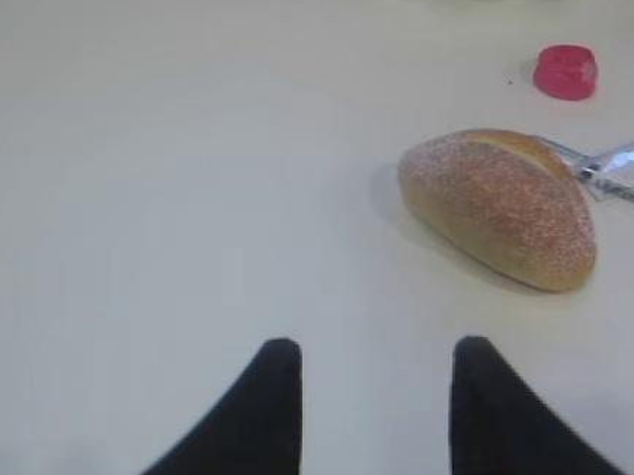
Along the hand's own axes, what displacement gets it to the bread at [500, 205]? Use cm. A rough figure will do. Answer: 6 to the right, 6 down, 23 forward
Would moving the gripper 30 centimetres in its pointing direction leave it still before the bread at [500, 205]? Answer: no
